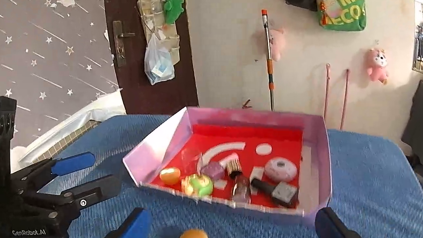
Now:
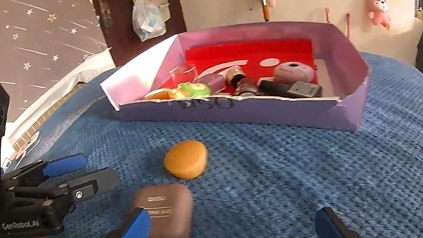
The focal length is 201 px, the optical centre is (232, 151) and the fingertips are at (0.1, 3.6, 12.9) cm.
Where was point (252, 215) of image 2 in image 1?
out of view
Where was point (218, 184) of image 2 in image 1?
out of view
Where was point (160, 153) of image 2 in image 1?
[175, 233]
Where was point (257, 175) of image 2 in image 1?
out of view
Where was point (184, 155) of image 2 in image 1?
out of view
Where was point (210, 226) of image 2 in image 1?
out of view
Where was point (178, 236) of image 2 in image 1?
out of view
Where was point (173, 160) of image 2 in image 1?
out of view
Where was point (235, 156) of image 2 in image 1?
out of view
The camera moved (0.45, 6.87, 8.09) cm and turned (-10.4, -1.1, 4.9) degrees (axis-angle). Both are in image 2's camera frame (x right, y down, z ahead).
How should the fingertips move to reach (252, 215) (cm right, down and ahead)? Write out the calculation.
In image 1: out of view, so can't triangulate
Depth ≈ 13.5 cm
Right of the camera ≈ 1.4 cm
Down from the camera ≈ 4.5 cm
Offset = (right, down, depth) - fingertips = (1.4, 4.5, 13.5) - (0.1, 3.6, 12.9) = (1.3, 0.9, 0.6) cm
Between the fingers? yes
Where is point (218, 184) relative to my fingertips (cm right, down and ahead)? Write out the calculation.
In image 1: out of view, so can't triangulate
Depth ≈ 16.0 cm
Right of the camera = (x - centre x) × depth / focal length = (218 - 232) × 16.0 / 201 = -1.1 cm
Down from the camera = (y - centre y) × depth / focal length = (184 - 151) × 16.0 / 201 = 2.6 cm
Offset = (right, down, depth) - fingertips = (-1.1, 2.6, 16.0) - (0.1, 3.6, 12.9) = (-1.2, -1.0, 3.1) cm
Between the fingers? no
